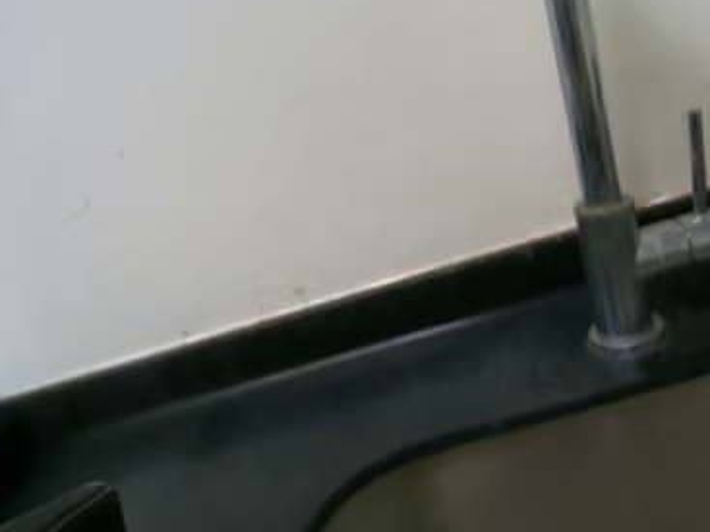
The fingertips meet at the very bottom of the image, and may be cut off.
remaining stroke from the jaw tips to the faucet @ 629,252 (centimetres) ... 29
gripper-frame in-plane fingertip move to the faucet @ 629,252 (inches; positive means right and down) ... 5, 3
